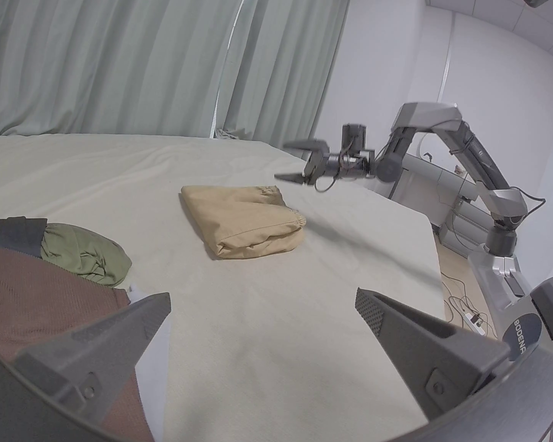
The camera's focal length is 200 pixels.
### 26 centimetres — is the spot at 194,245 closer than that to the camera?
no

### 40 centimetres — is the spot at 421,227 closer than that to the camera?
no

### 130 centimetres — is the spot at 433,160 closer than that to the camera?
no

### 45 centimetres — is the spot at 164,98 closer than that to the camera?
no

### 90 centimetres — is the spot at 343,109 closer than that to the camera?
no

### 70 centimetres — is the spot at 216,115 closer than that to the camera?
no

